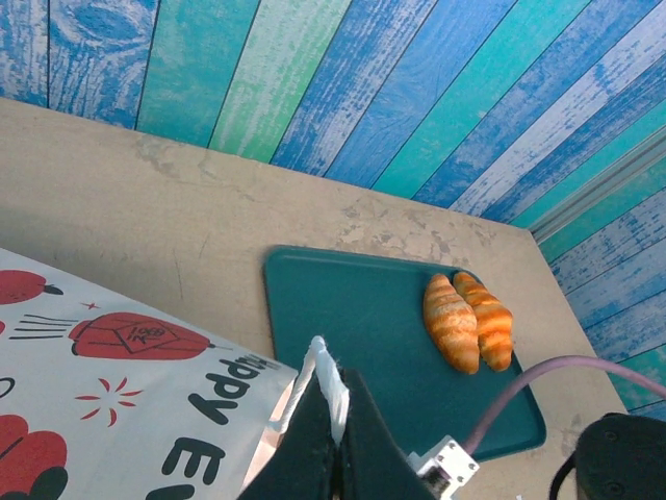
> Assuming grippers parked at each side edge of the image and the closer one picks things up, will the left gripper pick up the ridged croissant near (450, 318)?
no
> Suppose a robot drags the ridged croissant a little to the right. Relative to the image, is that away from the centre or toward the centre?
away from the centre
